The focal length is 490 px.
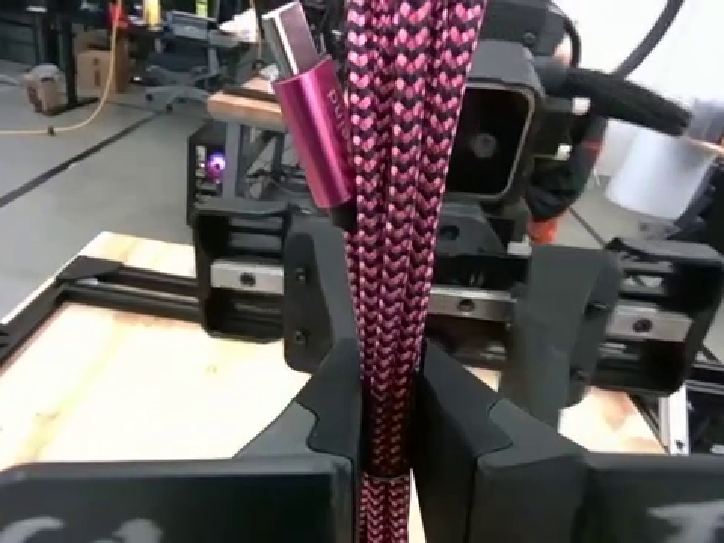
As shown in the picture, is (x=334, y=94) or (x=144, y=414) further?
(x=144, y=414)

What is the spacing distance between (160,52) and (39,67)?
0.96m

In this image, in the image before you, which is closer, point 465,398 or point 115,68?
point 465,398

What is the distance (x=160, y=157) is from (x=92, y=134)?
66.6 centimetres

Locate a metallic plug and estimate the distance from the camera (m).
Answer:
(305, 104), 0.074 m

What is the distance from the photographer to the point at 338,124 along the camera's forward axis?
0.08 metres

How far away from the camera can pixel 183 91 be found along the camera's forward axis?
4.35 metres

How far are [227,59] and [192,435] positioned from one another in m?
3.85

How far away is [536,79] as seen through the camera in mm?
170

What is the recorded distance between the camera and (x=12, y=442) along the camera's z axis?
402 mm

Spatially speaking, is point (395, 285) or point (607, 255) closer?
point (395, 285)

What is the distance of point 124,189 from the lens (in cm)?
285.8

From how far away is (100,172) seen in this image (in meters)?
3.01

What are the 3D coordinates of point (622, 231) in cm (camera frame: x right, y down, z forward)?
(191.3, -29.4, 370.3)

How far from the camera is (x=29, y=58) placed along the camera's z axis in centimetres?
439.0

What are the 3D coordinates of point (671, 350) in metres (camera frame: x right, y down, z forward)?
(0.116, 0.030, 0.189)

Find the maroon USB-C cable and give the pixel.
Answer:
(397, 180)

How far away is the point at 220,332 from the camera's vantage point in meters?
0.20

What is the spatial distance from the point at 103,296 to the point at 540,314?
22.59 inches
